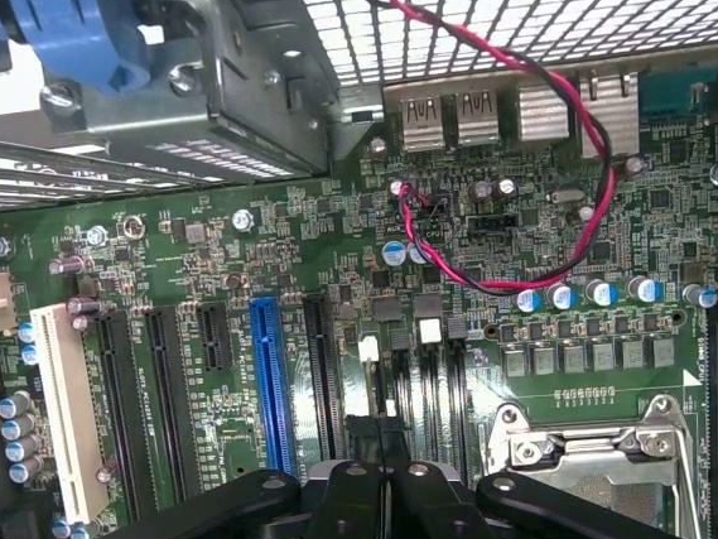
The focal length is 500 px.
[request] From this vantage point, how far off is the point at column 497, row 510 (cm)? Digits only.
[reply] 9.5
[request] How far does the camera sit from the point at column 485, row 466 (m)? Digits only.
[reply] 0.188
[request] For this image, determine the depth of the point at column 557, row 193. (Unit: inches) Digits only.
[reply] 6.9
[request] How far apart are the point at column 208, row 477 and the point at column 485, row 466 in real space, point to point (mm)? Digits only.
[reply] 110
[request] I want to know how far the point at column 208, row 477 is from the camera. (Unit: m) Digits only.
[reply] 0.199
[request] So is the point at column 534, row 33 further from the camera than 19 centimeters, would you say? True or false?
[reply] False
